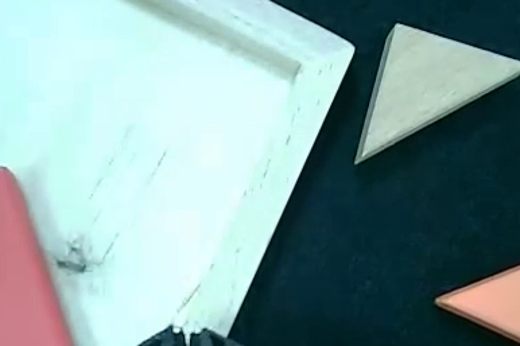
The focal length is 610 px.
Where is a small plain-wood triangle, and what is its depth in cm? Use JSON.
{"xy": [430, 76], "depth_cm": 15.1}
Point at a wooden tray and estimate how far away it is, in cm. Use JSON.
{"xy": [152, 100], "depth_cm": 15.3}
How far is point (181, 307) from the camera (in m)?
0.151
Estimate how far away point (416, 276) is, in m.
0.155
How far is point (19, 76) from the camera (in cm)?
15.0
